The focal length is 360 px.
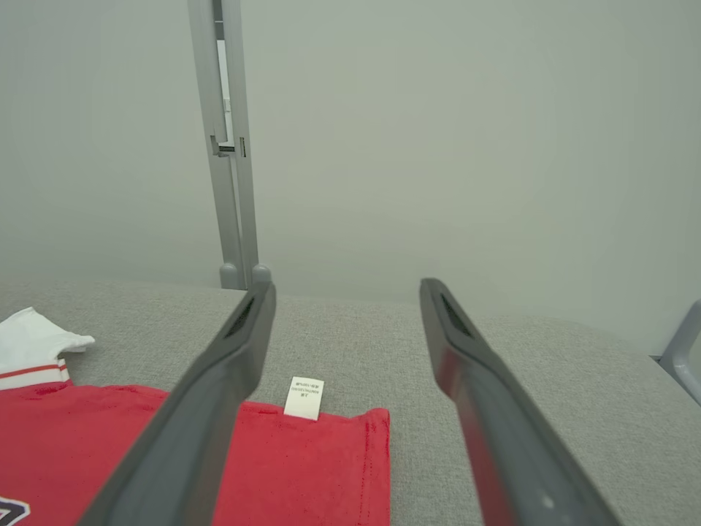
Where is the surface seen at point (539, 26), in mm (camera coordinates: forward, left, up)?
(556, -290, 364)

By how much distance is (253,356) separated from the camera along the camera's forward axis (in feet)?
0.284

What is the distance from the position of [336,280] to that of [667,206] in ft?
2.103

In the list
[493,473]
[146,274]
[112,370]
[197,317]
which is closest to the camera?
[493,473]

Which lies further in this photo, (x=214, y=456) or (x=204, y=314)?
(x=204, y=314)

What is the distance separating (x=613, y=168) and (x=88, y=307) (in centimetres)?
83.3

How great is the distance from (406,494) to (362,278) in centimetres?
54.9

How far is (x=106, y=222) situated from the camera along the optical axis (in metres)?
0.736

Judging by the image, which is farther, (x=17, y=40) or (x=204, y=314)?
(x=17, y=40)

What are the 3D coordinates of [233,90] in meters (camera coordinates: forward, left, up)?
(0.615, 0.203, 0.298)

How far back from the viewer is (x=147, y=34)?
0.576 metres

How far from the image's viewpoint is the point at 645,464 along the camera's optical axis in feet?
0.902

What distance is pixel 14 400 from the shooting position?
261 millimetres

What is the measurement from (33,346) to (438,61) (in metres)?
0.646

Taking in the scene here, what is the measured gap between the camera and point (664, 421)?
1.042ft

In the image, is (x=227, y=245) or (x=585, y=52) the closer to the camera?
(x=585, y=52)

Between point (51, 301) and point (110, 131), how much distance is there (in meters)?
0.399

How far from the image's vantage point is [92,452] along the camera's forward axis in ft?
0.781

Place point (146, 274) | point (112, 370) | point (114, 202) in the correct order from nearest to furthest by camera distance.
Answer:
point (112, 370), point (114, 202), point (146, 274)

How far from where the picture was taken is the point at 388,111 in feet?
2.028

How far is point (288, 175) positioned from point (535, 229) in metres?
0.484

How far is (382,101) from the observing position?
61.2 cm

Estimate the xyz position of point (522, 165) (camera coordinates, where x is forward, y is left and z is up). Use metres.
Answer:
(0.653, -0.306, 0.173)
